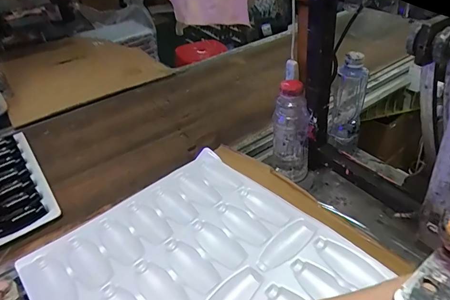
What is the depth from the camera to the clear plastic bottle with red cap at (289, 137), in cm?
64.5
